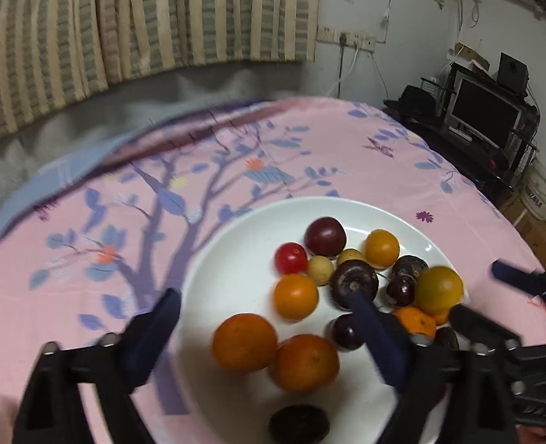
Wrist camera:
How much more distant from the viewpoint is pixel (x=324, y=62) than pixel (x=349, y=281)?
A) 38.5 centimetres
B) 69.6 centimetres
B)
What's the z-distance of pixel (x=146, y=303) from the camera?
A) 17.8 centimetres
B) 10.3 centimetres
A)
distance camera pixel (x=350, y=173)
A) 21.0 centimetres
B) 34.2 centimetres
B)
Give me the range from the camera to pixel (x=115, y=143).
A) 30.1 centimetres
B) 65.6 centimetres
A)
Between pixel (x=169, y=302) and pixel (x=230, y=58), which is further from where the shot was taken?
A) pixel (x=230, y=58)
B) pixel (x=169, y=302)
A)
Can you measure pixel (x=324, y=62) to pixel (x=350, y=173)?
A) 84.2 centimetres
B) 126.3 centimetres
A)
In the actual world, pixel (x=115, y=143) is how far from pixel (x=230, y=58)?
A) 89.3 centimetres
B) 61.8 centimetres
B)
